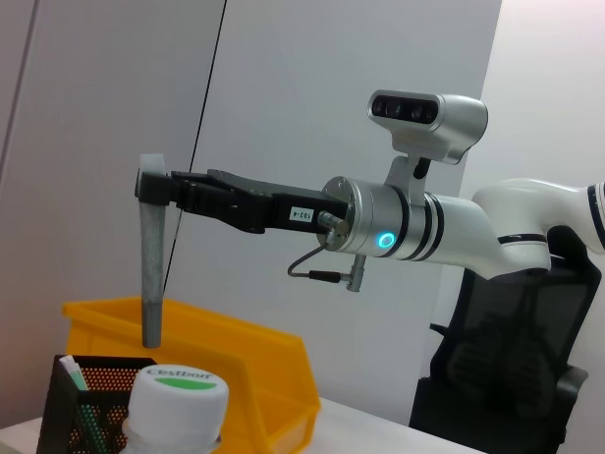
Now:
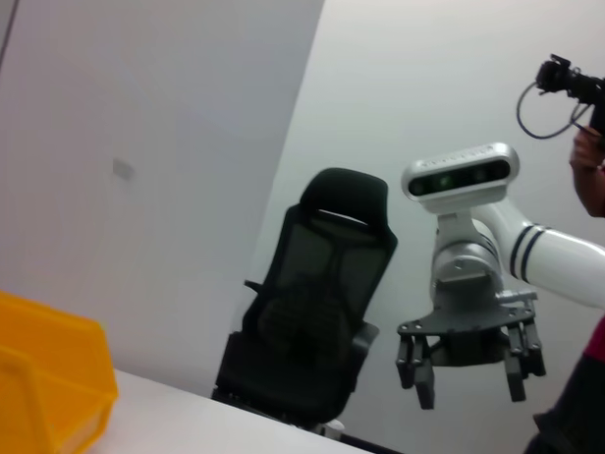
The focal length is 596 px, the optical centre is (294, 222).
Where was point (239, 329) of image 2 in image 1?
[427, 375]
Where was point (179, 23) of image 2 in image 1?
[353, 60]
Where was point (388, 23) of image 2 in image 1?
[566, 43]
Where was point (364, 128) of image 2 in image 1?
[549, 155]
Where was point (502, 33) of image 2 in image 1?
out of view
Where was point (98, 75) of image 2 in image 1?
[283, 118]
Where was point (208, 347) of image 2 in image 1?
[402, 375]
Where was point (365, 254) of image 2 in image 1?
[563, 290]
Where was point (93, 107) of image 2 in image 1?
[280, 148]
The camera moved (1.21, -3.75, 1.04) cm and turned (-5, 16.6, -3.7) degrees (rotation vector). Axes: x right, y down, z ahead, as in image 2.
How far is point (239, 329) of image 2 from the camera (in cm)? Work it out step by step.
In image 1: (427, 375)
Lens distortion: small
Without the rotation = (427, 375) rotated by (5, -16.6, 3.7) degrees = (243, 320)
Disparity in y = 320 - 329 = -9 px, too small to triangulate
Depth ≈ 259.5 cm
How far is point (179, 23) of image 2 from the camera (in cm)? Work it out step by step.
In image 1: (353, 60)
Lens distortion: small
Without the rotation = (353, 60) rotated by (5, -16.6, 3.7) degrees = (191, -1)
Disparity in y = -1 - 23 = -24 px
Pixels from centre = -1 - 222 = -223 px
Depth = (focal length × move down - pixels from centre × move ahead) / disparity = (596 × (-3.75) - (-223) × 1.04) / (-24) = (-2235 - (-231.92)) / (-24) = -2003.08 / (-24) = 83.5 cm
